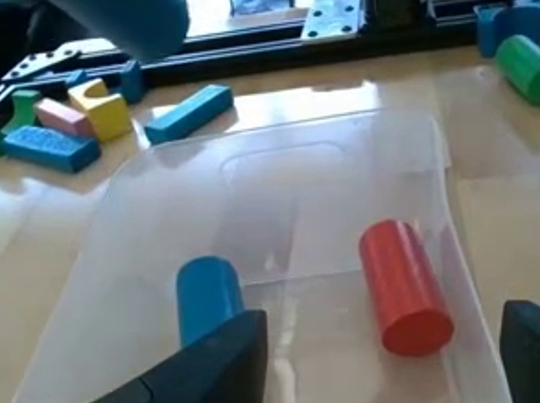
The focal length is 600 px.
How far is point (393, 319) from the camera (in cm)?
23.5
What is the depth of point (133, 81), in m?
0.526
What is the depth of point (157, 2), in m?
0.187
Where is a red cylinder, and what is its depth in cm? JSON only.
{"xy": [402, 282], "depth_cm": 24.6}
